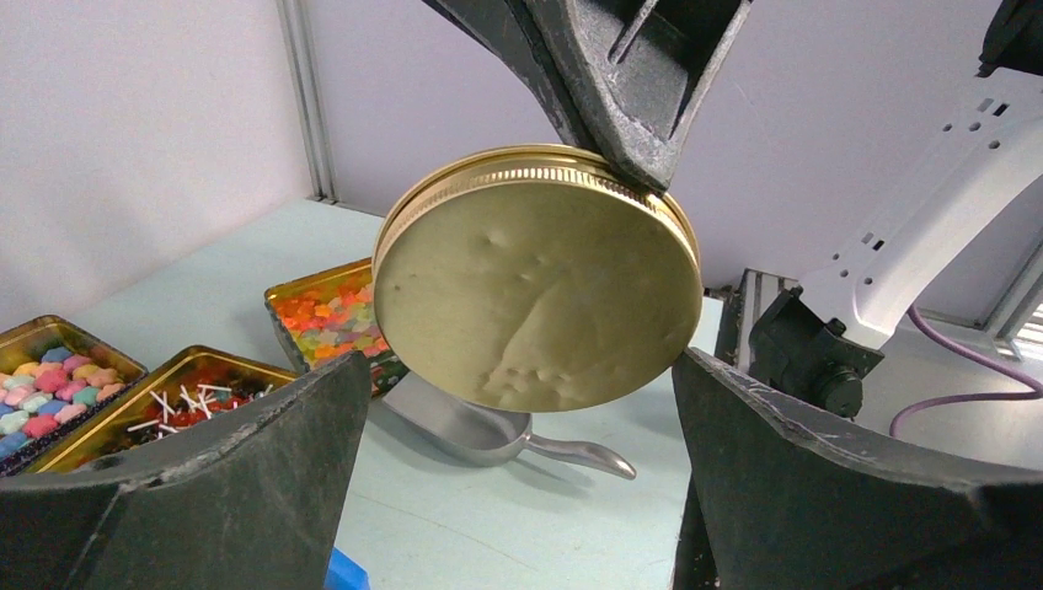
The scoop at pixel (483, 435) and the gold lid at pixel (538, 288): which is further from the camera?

the scoop

